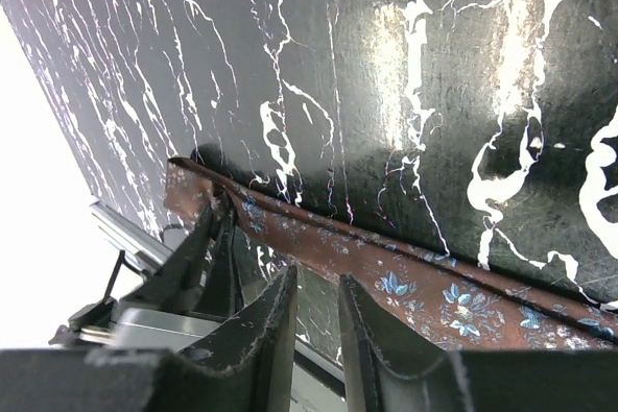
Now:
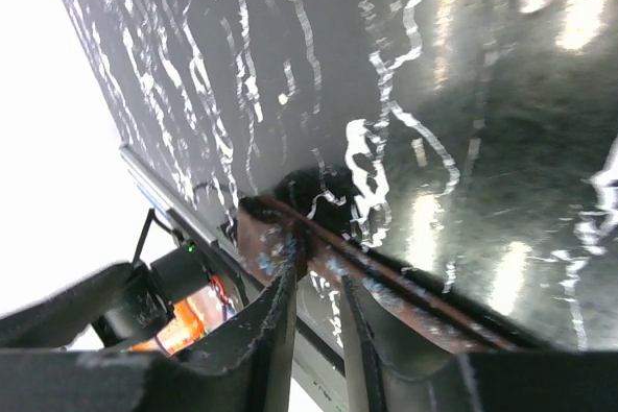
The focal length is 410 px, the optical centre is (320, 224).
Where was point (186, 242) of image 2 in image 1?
[153, 275]
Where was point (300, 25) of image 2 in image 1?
[216, 39]
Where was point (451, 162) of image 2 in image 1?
[326, 114]
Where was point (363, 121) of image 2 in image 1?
[268, 102]
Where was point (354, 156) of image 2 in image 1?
[268, 135]
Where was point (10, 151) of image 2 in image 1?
out of view
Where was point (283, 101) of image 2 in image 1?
[214, 106]
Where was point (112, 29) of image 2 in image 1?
[78, 86]
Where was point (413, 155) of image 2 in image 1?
[304, 118]
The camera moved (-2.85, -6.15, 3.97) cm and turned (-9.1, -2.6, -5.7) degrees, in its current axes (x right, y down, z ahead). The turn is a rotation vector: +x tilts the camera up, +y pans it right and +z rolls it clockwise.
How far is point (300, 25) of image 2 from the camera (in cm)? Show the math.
Match in image 1: (216, 39)
Lens distortion: small
With the camera's turn undone = (216, 39) rotated by (9.1, 2.6, 5.7) degrees = (251, -53)
Shift in y = -53 - 25 = -78 px
Pixels from centre = -53 - 224 = -277 px
Depth = (focal length · move down - pixels from centre · move ahead) / shift = (410 · (-6.15) - (-277) · 3.97) / (-78) = (-2521.5 - (-1099.69)) / (-78) = -1421.81 / (-78) = 18.2 cm
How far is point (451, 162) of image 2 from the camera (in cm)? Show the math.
Match in image 1: (326, 114)
Lens distortion: small
With the camera's turn undone = (326, 114) rotated by (9.1, 2.6, 5.7) degrees = (360, 42)
Shift in y = 42 - 162 = -120 px
Pixels from centre = 42 - 224 = -182 px
Depth = (focal length · move down - pixels from centre · move ahead) / shift = (410 · (-6.15) - (-182) · 3.97) / (-120) = (-2521.5 - (-722.54)) / (-120) = -1798.96 / (-120) = 15.0 cm
